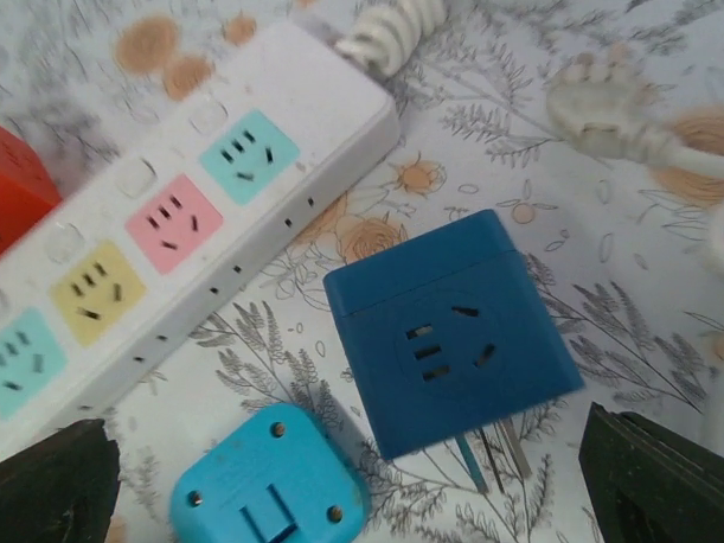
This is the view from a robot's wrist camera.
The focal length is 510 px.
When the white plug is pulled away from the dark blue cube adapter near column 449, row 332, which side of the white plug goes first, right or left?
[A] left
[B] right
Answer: B
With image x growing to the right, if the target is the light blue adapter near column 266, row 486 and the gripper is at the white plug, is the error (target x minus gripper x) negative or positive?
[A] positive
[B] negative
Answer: B
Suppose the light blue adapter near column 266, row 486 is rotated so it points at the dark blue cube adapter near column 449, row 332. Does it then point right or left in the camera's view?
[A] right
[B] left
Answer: A
